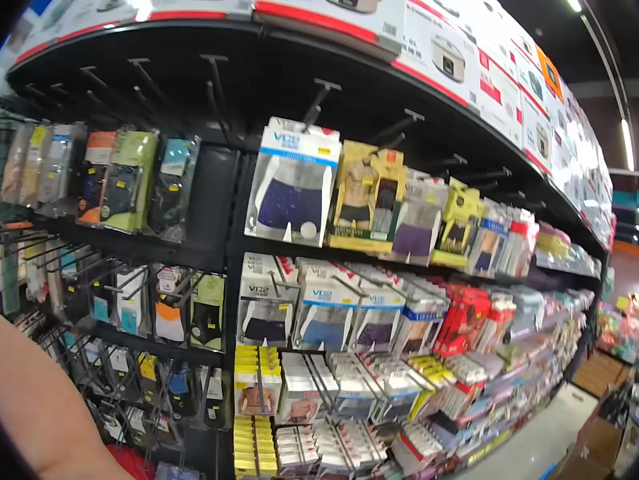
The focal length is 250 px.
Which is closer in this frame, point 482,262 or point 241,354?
point 482,262

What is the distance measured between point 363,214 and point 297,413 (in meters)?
0.59

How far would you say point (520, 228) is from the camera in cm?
53.5

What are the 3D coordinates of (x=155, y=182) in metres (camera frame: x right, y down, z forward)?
(-0.409, -0.141, 0.501)

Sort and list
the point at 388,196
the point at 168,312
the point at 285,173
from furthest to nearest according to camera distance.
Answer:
1. the point at 168,312
2. the point at 388,196
3. the point at 285,173

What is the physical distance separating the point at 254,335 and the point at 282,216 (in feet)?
1.07

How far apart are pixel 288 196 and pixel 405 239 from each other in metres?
0.28

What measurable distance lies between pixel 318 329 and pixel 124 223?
20.94 inches

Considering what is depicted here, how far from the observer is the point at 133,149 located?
0.44 m

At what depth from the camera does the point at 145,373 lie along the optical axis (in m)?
0.57

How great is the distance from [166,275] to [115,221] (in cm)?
19.9

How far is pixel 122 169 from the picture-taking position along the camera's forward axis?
16.34 inches

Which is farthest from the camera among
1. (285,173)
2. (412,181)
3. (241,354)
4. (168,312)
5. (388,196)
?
(241,354)

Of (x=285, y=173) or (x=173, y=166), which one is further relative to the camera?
(x=173, y=166)

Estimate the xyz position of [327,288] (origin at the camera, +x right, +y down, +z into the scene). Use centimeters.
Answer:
(1.7, 10.8, 53.9)

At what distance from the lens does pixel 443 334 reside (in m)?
0.62

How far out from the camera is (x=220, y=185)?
1.967 ft

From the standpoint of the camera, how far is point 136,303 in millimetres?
515

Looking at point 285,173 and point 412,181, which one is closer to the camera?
point 285,173

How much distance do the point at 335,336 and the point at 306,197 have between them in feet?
1.18

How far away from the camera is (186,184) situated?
0.52m

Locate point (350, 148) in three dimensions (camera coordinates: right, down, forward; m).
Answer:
(0.059, -0.177, 0.451)

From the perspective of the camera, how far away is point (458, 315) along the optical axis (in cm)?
59.9
